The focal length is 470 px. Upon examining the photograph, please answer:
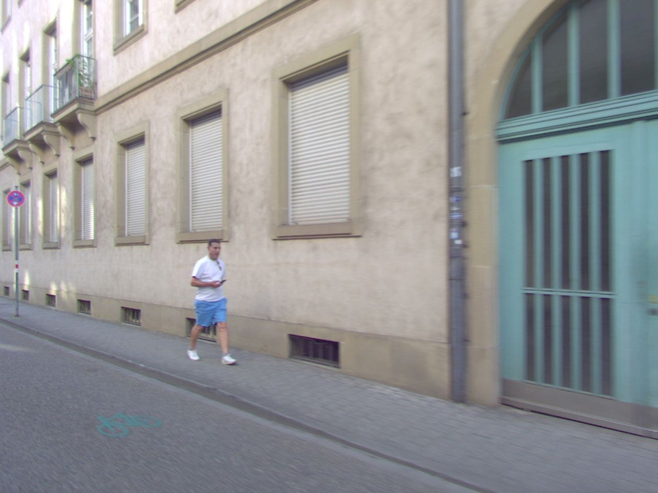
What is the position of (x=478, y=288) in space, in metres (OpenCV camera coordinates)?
(1.50, 0.41, 4.66)

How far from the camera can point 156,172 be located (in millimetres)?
9324

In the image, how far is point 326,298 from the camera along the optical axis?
6.00 meters

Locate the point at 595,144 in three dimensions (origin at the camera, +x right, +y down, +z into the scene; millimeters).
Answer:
(2365, -881, 4124)

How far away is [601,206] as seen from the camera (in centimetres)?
412

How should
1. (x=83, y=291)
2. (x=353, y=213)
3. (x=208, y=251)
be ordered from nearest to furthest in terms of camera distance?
1. (x=353, y=213)
2. (x=208, y=251)
3. (x=83, y=291)

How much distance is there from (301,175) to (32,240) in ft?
41.1

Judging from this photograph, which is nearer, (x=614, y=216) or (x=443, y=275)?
(x=614, y=216)

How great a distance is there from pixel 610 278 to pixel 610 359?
2.28ft

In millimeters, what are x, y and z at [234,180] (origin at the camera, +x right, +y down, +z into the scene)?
(-1466, -996, 7417)

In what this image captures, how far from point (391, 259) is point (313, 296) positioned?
1.33 metres

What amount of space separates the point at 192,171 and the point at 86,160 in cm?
486

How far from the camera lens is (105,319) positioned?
1087cm

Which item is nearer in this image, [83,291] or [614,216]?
[614,216]

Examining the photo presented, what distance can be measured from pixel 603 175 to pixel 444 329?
2027mm

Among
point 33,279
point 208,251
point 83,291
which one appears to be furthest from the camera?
point 33,279

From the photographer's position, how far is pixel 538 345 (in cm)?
447

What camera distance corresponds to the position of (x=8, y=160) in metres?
15.8

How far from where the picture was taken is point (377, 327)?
17.8ft

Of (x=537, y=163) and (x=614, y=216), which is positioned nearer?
(x=614, y=216)

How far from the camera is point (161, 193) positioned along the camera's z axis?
9127mm

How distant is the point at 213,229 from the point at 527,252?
5.33 metres

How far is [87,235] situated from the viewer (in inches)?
485
